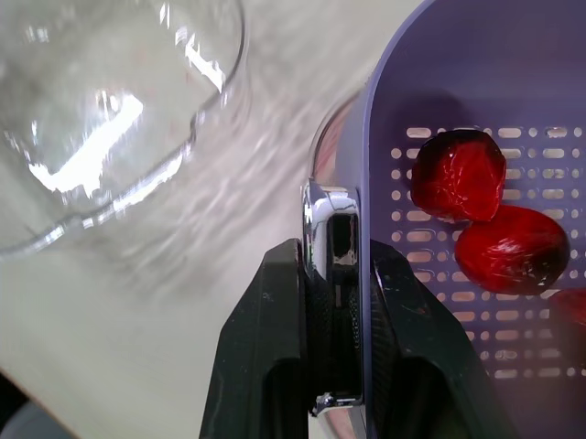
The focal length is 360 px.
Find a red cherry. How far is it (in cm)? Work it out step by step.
Pixel: (464, 182)
Edges: (412, 172), (504, 176)
Size in pixels = √((504 − 412)² + (176 − 172)²) = 92 px
Actual size ≈ 3.0 cm
Distance = focal length × actual size / size in pixels = 360 × 3.0 / 92 = 11.7 cm
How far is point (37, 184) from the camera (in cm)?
20.8
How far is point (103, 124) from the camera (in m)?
0.211
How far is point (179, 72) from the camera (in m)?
0.214
